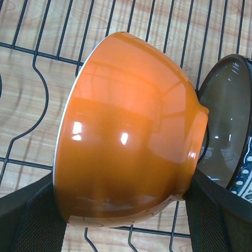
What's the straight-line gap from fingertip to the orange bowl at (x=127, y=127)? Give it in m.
approx. 0.062 m

